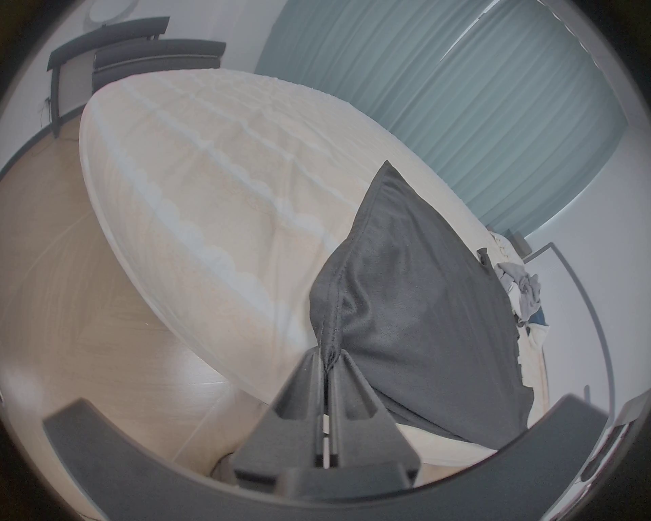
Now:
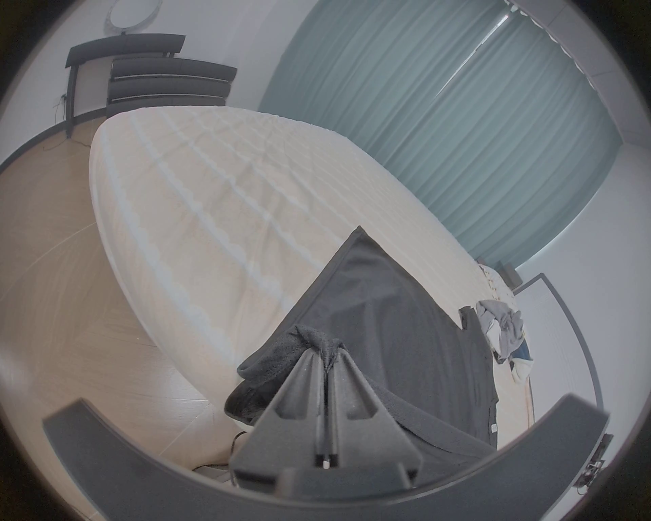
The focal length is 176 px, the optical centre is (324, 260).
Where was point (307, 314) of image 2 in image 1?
[355, 255]
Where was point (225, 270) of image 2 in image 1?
[249, 205]
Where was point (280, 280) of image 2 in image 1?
[317, 218]
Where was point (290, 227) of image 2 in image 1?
[316, 168]
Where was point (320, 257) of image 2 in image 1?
[354, 200]
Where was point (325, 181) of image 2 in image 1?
[340, 134]
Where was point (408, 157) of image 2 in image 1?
[413, 122]
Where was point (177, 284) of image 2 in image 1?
[185, 223]
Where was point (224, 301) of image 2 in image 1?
[251, 239]
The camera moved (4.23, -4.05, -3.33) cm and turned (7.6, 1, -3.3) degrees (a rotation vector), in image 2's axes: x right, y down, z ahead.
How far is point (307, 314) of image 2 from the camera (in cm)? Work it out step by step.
In image 1: (355, 255)
Lens distortion: small
Corrected for the turn = (355, 255) rotated by (-7.6, -1, 3.3) degrees = (352, 280)
Parallax in x = 352 - 307 = 45 px
Pixels from centre = 352 - 324 = 28 px
Depth = (focal length * move right - pixels from centre * move ahead) / parallax = (176 * 4.23 - 28 * (-3.33)) / 45 = (744.48 - (-93.24)) / 45 = 837.72 / 45 = 18.6 cm
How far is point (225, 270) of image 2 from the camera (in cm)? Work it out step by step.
In image 1: (249, 205)
Lens distortion: too large to triangulate
Depth: about 16.9 cm
